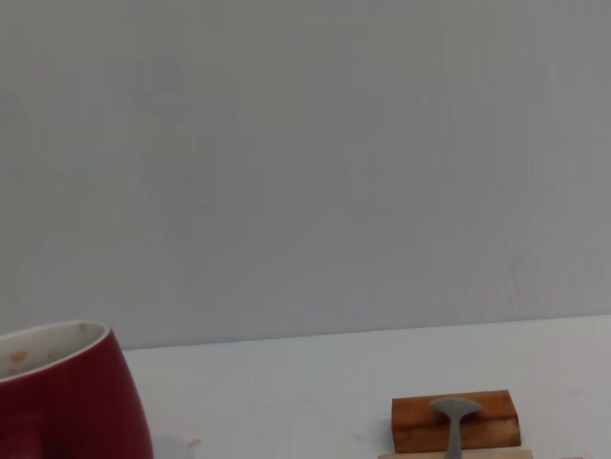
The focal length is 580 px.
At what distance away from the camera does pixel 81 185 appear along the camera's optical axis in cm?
48.5

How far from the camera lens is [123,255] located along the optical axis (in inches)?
19.58

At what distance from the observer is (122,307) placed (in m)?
0.51

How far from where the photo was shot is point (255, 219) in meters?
0.47

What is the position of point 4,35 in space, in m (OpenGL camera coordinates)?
(-0.244, 0.154, -0.461)

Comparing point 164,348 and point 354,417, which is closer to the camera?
point 354,417

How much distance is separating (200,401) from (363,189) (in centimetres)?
19.4

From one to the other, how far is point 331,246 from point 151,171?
0.519ft

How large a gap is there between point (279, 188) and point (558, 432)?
0.853ft

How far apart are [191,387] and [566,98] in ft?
1.10

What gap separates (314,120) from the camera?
0.44 metres

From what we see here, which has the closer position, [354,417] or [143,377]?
[354,417]

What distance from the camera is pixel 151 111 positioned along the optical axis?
457 millimetres

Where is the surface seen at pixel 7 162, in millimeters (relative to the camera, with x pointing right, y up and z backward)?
(-257, 58, -493)

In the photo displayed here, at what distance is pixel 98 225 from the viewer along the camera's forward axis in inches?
19.39

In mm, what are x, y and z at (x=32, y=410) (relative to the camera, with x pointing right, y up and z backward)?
(-109, -70, -228)

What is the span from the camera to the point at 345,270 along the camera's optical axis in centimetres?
46.4

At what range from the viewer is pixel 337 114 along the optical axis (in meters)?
0.43

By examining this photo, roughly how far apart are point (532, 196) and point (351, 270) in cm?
14.7

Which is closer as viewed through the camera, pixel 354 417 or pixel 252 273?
pixel 354 417

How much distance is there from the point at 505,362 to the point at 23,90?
0.42 meters
